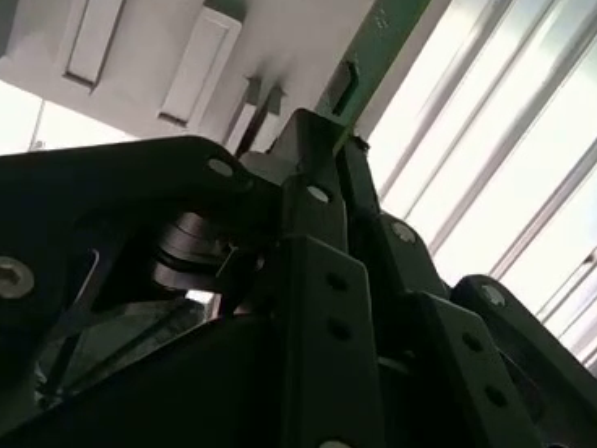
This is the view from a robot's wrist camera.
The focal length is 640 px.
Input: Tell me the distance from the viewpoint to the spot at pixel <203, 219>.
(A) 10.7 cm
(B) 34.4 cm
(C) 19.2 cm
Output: A
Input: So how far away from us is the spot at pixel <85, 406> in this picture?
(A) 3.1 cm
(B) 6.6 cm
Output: B
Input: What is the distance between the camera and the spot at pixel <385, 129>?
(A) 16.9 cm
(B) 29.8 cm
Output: B
